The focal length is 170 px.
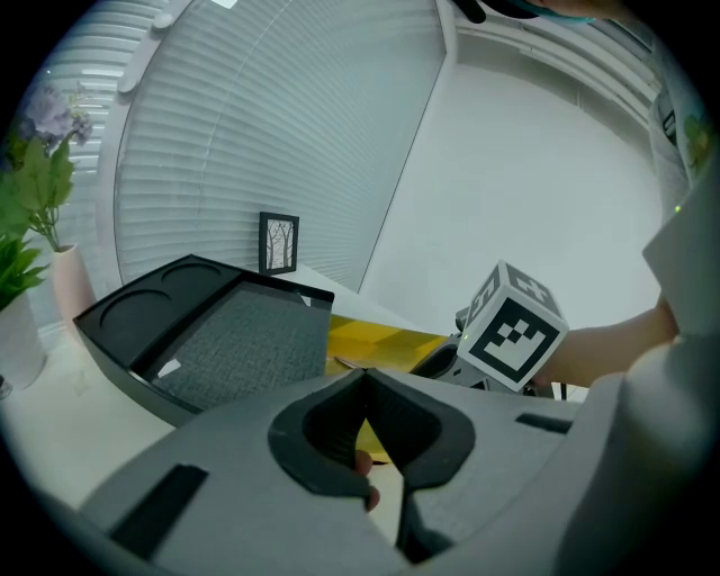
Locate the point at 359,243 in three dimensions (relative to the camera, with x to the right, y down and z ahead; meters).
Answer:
(-0.010, -0.235, 0.894)

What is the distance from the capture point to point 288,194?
408 mm

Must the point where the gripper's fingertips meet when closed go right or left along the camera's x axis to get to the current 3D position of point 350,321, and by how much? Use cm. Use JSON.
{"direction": "left", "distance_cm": 2.6}

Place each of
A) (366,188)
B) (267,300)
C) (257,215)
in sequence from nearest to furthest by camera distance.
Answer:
(267,300), (257,215), (366,188)

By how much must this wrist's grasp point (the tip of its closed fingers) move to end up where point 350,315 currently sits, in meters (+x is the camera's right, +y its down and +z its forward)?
(-0.032, 0.010, 0.262)

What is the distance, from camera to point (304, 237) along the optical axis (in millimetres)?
541

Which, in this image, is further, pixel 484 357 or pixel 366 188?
pixel 366 188

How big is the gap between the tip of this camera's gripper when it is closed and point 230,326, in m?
0.153

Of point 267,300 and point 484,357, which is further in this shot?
point 267,300

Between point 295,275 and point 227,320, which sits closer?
point 227,320

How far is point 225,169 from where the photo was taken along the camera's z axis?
24.4cm

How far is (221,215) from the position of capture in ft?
0.931

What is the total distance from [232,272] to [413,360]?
33.4 centimetres

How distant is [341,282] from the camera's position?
928 mm

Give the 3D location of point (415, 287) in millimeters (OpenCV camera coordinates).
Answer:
(336, 2, 1024)

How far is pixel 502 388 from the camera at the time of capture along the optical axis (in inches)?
4.02

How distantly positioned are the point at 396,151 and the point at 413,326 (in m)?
0.883

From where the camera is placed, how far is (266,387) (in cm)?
11.5

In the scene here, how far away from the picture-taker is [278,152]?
31.9 centimetres

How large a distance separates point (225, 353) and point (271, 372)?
0.047 metres

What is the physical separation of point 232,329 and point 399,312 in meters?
1.035

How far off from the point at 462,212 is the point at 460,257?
25.4 cm

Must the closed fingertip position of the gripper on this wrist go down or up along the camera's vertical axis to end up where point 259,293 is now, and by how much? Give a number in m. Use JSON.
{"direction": "up", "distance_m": 0.045}

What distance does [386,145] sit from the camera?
2.131 feet

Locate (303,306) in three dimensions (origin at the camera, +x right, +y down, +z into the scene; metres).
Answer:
(-0.082, 0.027, 0.232)

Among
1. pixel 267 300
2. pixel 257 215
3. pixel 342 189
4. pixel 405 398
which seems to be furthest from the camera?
pixel 342 189

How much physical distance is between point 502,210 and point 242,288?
1149 millimetres
